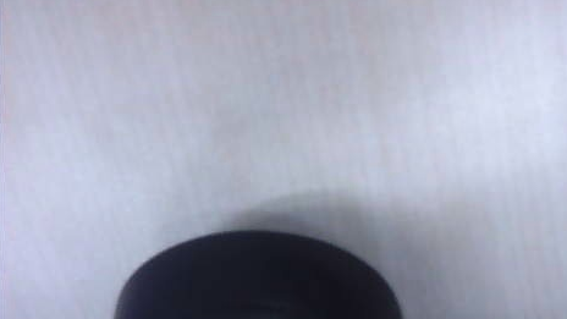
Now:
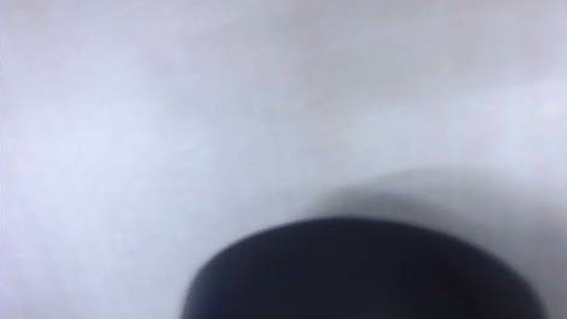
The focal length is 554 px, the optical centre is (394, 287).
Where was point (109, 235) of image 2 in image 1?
[62, 267]
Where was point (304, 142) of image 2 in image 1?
[213, 184]
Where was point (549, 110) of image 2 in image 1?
[390, 153]
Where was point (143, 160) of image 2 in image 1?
[87, 206]
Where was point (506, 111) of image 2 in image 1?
[360, 155]
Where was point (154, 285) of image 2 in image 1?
[101, 305]
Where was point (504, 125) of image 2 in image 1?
[360, 164]
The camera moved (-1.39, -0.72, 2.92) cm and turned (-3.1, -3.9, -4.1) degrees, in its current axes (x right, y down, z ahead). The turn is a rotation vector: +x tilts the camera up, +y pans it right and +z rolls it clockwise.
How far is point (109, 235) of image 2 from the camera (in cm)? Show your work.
Match in image 1: (62, 267)
Lens distortion: small
Without the rotation = (62, 267) rotated by (3.1, 3.9, 4.1) degrees = (113, 217)
Shift in y = 217 - 235 = -18 px
Pixels from centre = 217 - 287 = -70 px
Depth = (focal length × move down - pixels from centre × move ahead) / shift = (554 × (-0.72) - (-70) × 2.92) / (-18) = (-398.88 - (-204.4)) / (-18) = -194.48 / (-18) = 10.8 cm
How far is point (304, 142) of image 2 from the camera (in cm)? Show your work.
Match in image 1: (213, 184)
Lens distortion: small
Without the rotation = (213, 184) rotated by (3.1, 3.9, 4.1) degrees = (261, 144)
Shift in x = 261 - 304 = -43 px
Pixels from centre = 261 - 394 = -133 px
Depth = (focal length × move right - pixels from centre × move ahead) / shift = (554 × (-1.39) - (-133) × 2.92) / (-43) = (-770.06 - (-388.36)) / (-43) = -381.7 / (-43) = 8.9 cm
